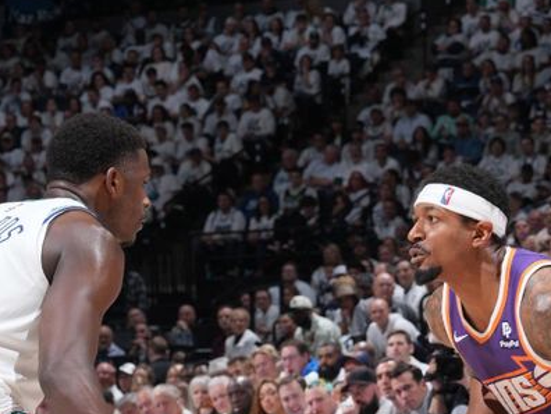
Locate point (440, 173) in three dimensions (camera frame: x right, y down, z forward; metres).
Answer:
(0.53, -0.11, 4.90)

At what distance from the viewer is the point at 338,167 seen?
17241 millimetres

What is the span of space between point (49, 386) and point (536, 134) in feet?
42.6

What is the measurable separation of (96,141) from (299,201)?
1296cm

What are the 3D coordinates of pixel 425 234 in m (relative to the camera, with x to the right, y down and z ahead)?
(0.47, 0.09, 4.79)

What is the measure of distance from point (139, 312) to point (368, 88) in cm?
556

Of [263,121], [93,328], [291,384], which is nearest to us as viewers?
[93,328]

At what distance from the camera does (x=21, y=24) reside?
2338cm

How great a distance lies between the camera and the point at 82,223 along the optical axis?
358 cm

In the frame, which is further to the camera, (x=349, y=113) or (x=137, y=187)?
(x=349, y=113)

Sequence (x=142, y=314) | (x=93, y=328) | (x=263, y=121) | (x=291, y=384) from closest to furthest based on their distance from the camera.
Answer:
(x=93, y=328)
(x=291, y=384)
(x=142, y=314)
(x=263, y=121)

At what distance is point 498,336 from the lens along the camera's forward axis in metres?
4.56

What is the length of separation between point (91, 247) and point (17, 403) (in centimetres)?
44

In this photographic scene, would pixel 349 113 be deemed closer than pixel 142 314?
No

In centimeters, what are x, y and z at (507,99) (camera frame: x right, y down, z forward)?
(255, -118, 1668)

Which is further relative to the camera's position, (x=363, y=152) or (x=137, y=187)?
(x=363, y=152)

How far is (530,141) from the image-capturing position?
50.7 feet

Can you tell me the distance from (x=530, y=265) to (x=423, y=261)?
13.6 inches

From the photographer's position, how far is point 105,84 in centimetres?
2040

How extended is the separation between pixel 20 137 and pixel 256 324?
20.4 feet

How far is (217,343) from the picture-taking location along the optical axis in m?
15.3

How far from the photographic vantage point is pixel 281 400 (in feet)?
34.2

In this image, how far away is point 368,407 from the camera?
386 inches
